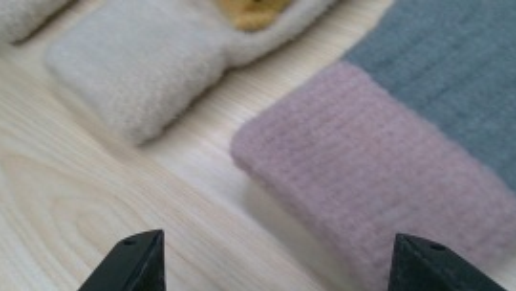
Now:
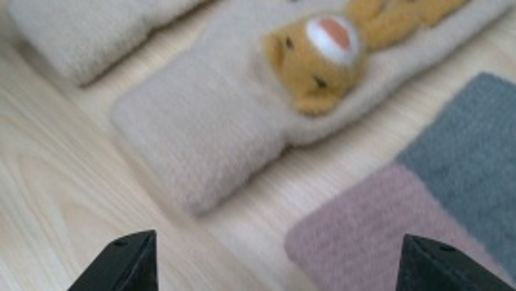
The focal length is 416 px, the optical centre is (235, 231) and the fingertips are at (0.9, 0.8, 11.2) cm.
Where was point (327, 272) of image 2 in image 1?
[275, 166]
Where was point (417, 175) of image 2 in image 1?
[361, 68]
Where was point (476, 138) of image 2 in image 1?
[419, 33]
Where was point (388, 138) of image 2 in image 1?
[332, 51]
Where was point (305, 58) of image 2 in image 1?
out of view
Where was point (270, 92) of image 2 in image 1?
[207, 17]
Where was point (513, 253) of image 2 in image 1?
[467, 130]
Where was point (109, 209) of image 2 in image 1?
[50, 154]
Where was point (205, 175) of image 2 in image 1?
[144, 96]
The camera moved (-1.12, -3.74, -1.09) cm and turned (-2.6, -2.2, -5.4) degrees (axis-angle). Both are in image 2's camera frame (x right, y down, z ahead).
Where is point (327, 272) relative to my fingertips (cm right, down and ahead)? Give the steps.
Match in image 1: (275, 166)
Lens distortion: small
Corrected for the turn = (275, 166) rotated by (2.6, 2.2, 5.4) degrees = (298, 151)
Parallax in y = 151 − 272 = -121 px
Pixels from centre = 151 − 231 = -80 px
Depth = (focal length × move down − pixels from centre × move ahead) / parallax = (416 × (-3.74) − (-80) × (-1.09)) / (-121) = (-1555.84 − 87.2) / (-121) = -1643.04 / (-121) = 13.6 cm
Right of the camera = (x − centre x) × depth / focal length = (327 − 235) × 13.6 / 416 = 3.0 cm
Down from the camera = (y − centre y) × depth / focal length = (272 − 231) × 13.6 / 416 = 1.3 cm
Offset = (right, down, depth) − fingertips = (3.0, 1.3, 13.6) − (0.9, 0.8, 11.2) = (2.1, 0.5, 2.4) cm
Is that point where the fingertips would close? no
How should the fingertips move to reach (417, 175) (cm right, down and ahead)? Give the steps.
Match in image 1: (361, 68)
Lens distortion: small
Corrected for the turn = (361, 68) rotated by (2.6, 2.2, 5.4) degrees = (397, 57)
Parallax in y = 57 − 175 = -118 px
Pixels from centre = 57 − 231 = -174 px
Depth = (focal length × move down − pixels from centre × move ahead) / parallax = (416 × (-3.74) − (-174) × (-1.09)) / (-118) = (-1555.84 − 189.66) / (-118) = -1745.5 / (-118) = 14.8 cm
Right of the camera = (x − centre x) × depth / focal length = (417 − 235) × 14.8 / 416 = 6.5 cm
Down from the camera = (y − centre y) × depth / focal length = (175 − 231) × 14.8 / 416 = -2.0 cm
Offset = (right, down, depth) − fingertips = (6.5, -2.0, 14.8) − (0.9, 0.8, 11.2) = (5.6, -2.8, 3.6) cm
Is that point where the fingertips would close? no
